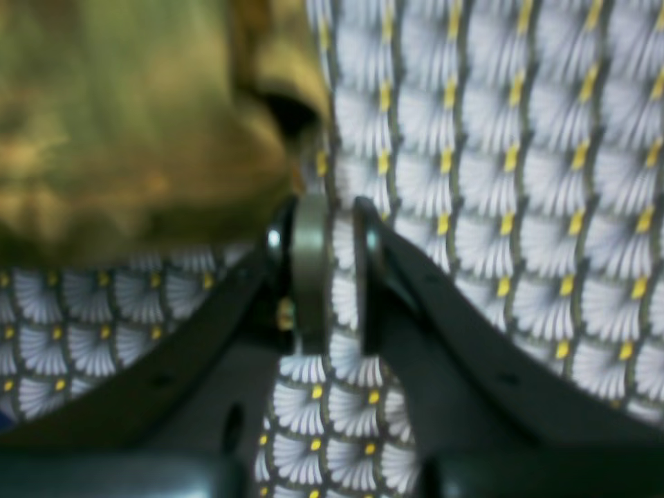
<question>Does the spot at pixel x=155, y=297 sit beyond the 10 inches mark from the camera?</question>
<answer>No.</answer>
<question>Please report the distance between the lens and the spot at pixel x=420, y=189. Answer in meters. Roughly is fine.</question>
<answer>I'd estimate 0.17 meters.</answer>
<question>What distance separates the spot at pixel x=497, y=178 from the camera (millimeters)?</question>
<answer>Somewhere near 161 millimeters.</answer>
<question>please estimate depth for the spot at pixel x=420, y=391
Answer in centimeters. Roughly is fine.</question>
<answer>Around 8 centimeters.</answer>
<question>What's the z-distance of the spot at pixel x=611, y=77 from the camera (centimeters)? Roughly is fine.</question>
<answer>Its depth is about 15 centimeters.</answer>
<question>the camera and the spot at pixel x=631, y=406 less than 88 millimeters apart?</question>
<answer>No.</answer>
